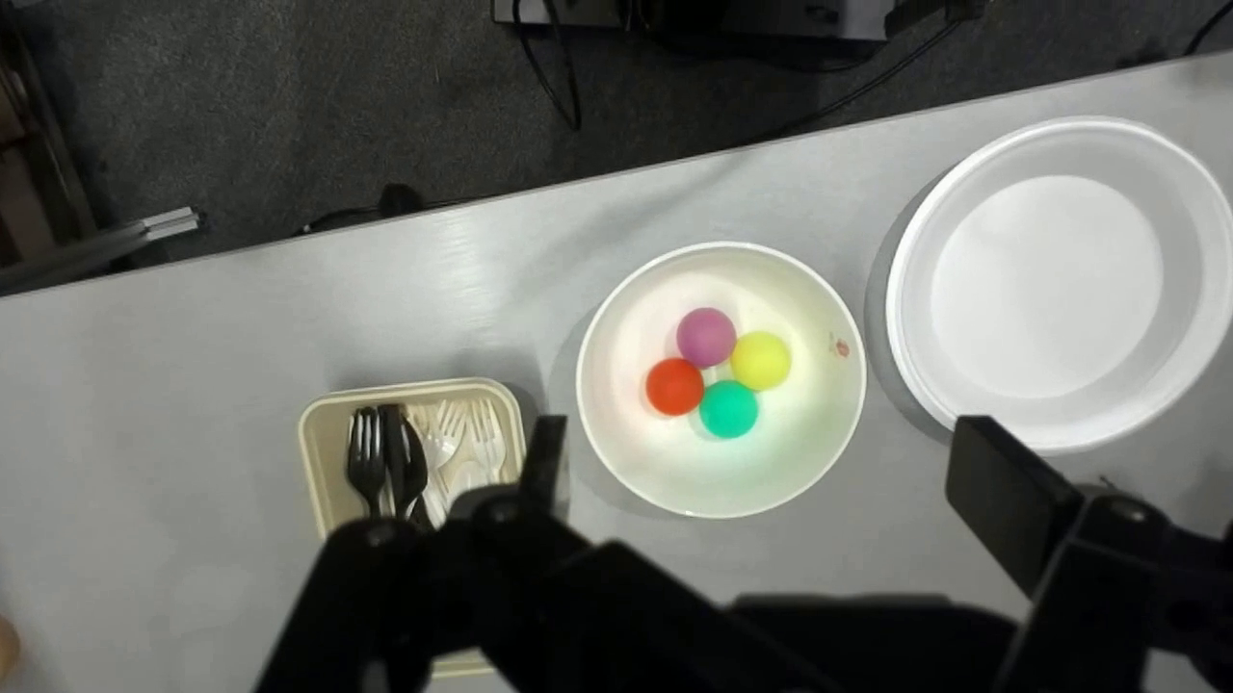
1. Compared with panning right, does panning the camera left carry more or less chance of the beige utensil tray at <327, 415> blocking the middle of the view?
More.
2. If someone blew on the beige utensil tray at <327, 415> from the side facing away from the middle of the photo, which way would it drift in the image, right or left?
Right.
